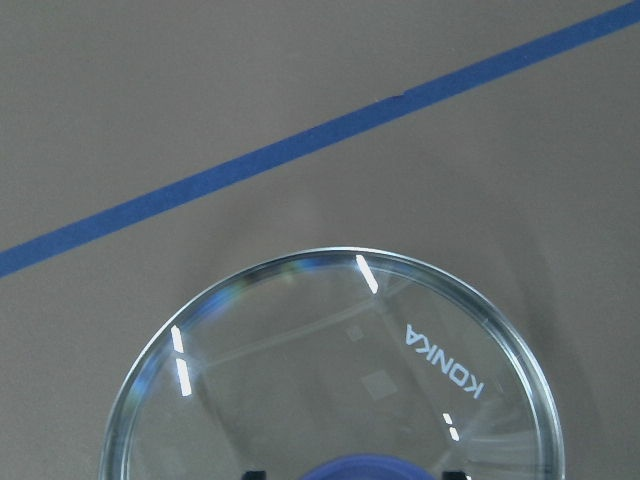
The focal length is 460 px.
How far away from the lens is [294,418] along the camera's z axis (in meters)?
0.20

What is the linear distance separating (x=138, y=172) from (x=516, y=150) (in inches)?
6.95

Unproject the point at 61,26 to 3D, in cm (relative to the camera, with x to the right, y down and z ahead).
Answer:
(-11.0, -9.2, 19.7)

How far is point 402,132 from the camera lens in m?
0.22

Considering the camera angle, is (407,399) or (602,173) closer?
(407,399)

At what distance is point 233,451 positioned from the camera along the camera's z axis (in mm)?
201

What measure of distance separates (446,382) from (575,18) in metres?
0.18

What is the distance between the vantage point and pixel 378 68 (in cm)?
21.3

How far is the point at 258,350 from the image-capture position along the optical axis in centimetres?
20.5

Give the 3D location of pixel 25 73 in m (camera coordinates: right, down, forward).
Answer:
(-0.126, -0.072, 0.197)

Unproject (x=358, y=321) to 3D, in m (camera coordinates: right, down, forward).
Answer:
(0.017, 0.036, 0.208)

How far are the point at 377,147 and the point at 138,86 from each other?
110 mm

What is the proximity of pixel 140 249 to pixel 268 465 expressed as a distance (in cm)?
11.1

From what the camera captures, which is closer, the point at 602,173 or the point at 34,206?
the point at 34,206

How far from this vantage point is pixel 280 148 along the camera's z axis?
0.21 meters

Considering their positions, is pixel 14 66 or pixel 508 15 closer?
pixel 14 66

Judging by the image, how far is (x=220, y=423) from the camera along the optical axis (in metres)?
0.20

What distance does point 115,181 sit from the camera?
8.09 inches

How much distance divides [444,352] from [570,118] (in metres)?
0.13

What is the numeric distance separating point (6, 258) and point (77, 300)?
1.38 inches

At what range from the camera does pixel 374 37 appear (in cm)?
21.1
